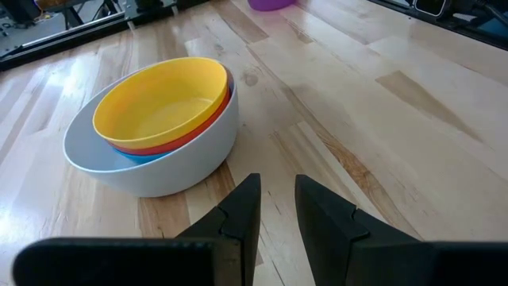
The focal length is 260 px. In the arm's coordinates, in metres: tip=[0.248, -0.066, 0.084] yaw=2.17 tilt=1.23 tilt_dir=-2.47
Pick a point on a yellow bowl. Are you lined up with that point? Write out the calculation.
Yellow bowl: pixel (159, 103)
Where the gripper would land if it went straight down: (300, 276)
Error right in the image ≈ -0.130 m
Error up in the image ≈ 0.178 m
Image right, in the arm's axes = (cos(yaw), sin(yaw)) = (cos(2.17), sin(2.17)) = (-0.564, 0.826)
Image up, in the arm's axes = (-sin(yaw), cos(yaw)) = (-0.826, -0.564)
Move = error right × image right + error up × image up = -0.130 × (-0.564, 0.826) + 0.178 × (-0.826, -0.564) = (-0.074, -0.208) m
Target = tip + move = (0.248, -0.066) + (-0.074, -0.208) = (0.174, -0.274) m
Length of the move = √((-0.074)² + (-0.208)²) = 0.221 m
Lined up (within 0.02 m)? 0.221 ≥ 0.02, so no
